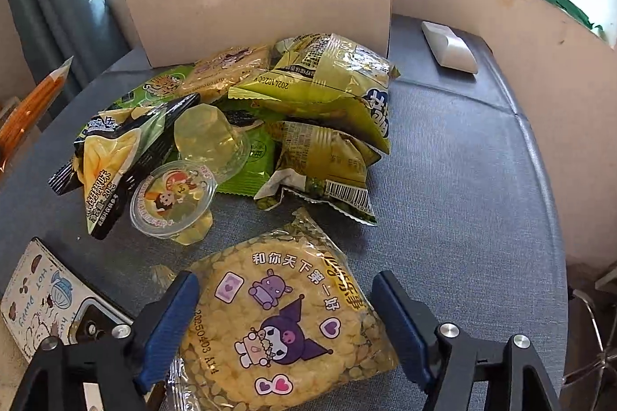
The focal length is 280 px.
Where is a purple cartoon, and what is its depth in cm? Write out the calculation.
Location: (267, 290)
Opposite edges: (257, 302), (281, 278)
Size in the image = sqrt((281 - 257)^2 + (302 - 278)^2) = 34 px
Real size ≈ 1.4 cm
Distance from the camera = focal length * real size / size in the image = 280 * 1.4 / 34 = 11.5 cm
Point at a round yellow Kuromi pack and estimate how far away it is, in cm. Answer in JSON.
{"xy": [284, 326], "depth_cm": 9.7}
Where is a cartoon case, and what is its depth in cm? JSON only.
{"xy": [59, 310], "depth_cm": 11.4}
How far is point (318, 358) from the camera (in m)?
0.09
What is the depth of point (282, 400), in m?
0.08
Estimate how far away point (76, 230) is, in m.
0.16
